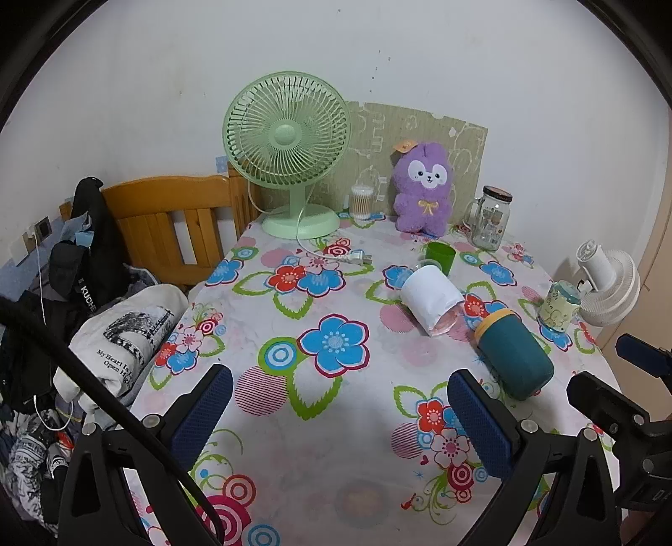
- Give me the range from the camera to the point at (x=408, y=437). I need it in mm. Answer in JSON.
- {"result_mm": 212}
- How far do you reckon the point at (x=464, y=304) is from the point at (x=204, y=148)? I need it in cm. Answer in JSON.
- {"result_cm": 69.7}
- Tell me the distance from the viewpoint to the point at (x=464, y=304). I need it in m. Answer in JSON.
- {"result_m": 0.369}
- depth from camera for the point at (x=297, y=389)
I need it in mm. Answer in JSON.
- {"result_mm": 252}
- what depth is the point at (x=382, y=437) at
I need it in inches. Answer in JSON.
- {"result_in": 8.4}
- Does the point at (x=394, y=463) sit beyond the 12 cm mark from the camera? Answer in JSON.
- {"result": true}
